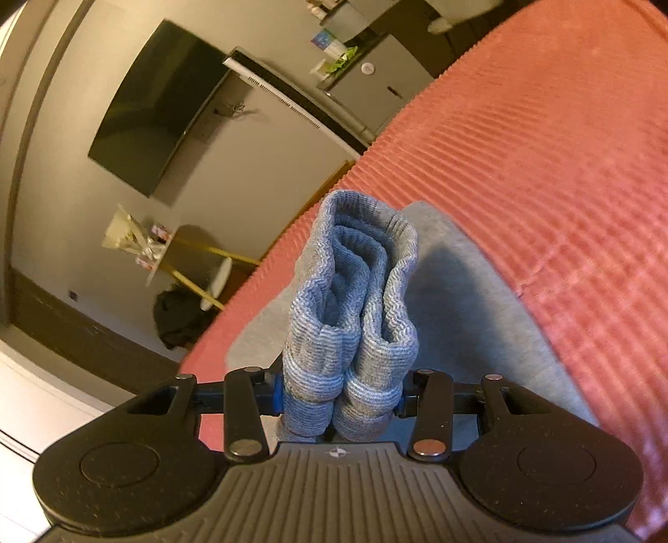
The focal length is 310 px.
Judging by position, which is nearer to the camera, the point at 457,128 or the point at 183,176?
the point at 457,128

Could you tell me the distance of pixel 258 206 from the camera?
1.91 metres

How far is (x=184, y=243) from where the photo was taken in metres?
1.84

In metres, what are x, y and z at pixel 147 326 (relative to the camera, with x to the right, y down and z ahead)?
(-1.567, 0.325, 2.224)

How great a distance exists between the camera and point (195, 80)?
1.30m

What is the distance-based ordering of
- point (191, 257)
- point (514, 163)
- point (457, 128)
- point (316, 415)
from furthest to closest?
point (191, 257) → point (457, 128) → point (514, 163) → point (316, 415)

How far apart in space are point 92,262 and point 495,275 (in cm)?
250.8

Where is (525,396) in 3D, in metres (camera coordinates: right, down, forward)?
(0.055, 0.032, 0.076)

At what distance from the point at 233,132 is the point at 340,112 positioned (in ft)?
2.12

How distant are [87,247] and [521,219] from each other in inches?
97.88

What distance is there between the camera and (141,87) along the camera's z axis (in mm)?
1223

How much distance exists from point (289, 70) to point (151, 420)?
1773 millimetres

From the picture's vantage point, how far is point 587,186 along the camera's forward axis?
0.20m

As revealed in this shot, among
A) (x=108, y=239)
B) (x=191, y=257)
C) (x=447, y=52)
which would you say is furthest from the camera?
(x=191, y=257)

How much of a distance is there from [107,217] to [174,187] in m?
0.56

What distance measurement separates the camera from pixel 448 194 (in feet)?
1.12

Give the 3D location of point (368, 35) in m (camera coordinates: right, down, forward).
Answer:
(0.141, -1.170, 1.118)

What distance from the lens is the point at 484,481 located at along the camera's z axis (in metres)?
0.05

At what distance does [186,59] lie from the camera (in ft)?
3.95

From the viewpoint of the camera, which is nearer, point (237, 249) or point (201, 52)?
point (201, 52)

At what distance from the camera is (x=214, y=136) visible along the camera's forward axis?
1591 millimetres

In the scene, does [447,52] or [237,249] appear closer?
[447,52]

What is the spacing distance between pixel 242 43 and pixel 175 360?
2.47 m
